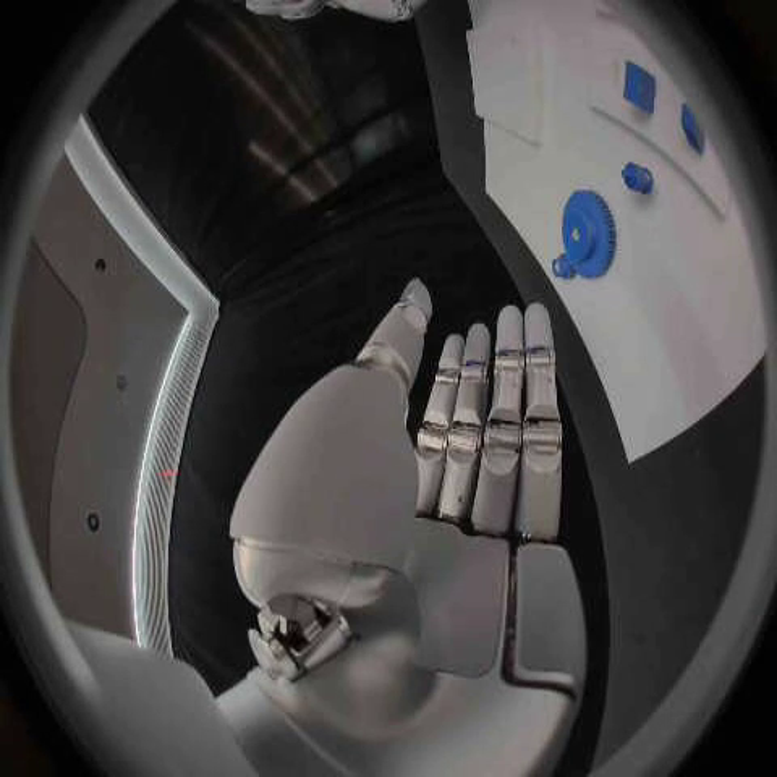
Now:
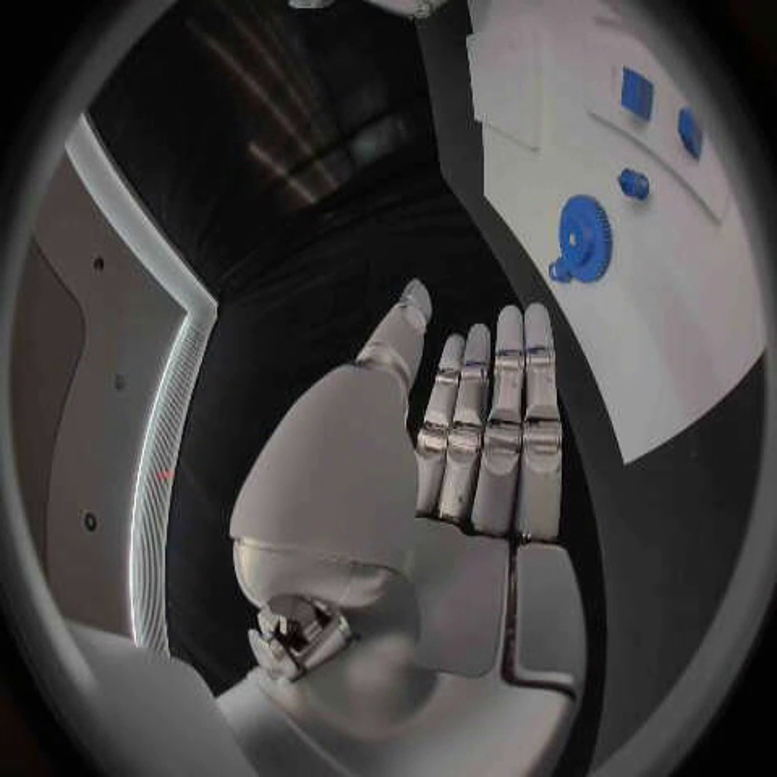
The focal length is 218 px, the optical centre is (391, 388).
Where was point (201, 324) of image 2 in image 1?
[203, 324]
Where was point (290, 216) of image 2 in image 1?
[291, 215]
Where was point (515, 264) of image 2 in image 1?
[517, 261]
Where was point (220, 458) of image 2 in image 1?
[222, 458]
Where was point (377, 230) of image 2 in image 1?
[378, 228]
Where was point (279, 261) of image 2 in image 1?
[280, 260]
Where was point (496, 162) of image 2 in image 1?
[497, 158]
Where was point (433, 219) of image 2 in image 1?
[433, 217]
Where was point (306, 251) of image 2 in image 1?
[307, 250]
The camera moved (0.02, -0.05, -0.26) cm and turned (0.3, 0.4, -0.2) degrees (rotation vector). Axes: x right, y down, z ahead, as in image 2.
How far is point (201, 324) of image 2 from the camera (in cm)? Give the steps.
Match in image 1: (203, 324)
Lens distortion: too large to triangulate
Depth by eye ≈ 133.7 cm
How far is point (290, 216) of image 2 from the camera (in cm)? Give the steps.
Match in image 1: (291, 215)
Lens distortion: too large to triangulate
Depth by eye ≈ 115.1 cm
